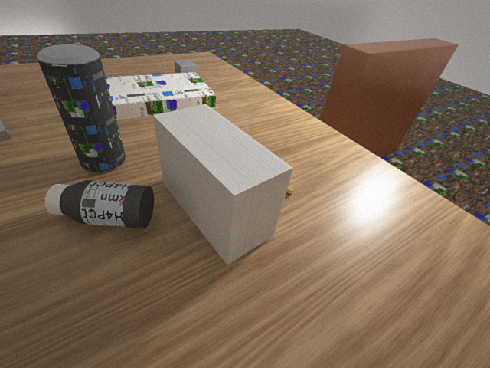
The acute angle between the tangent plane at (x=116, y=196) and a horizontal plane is 21°.
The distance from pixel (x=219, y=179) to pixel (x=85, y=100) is 0.175 metres.
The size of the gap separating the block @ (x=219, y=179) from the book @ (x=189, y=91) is 0.166 metres.
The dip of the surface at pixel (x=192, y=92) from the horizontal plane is 0°.
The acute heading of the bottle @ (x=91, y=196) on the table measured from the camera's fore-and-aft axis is 87°.
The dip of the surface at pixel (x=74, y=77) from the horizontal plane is 90°.
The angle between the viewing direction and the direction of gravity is 49°.
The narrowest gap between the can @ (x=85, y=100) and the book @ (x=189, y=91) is 0.088 metres.
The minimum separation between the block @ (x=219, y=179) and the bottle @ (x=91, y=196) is 0.023 metres.
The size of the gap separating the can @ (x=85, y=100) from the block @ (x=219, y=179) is 0.064 metres.
